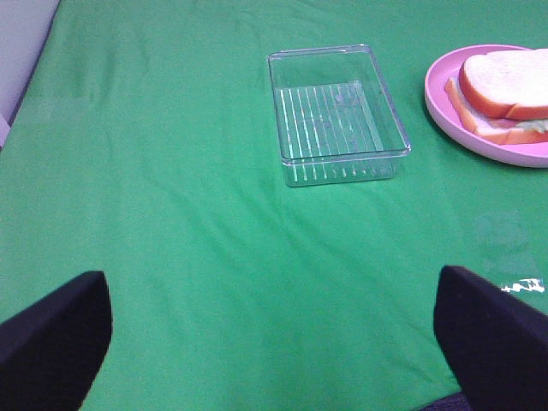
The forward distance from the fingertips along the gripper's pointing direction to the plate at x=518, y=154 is 0.323m.
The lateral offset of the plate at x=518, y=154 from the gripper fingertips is 0.262m right.
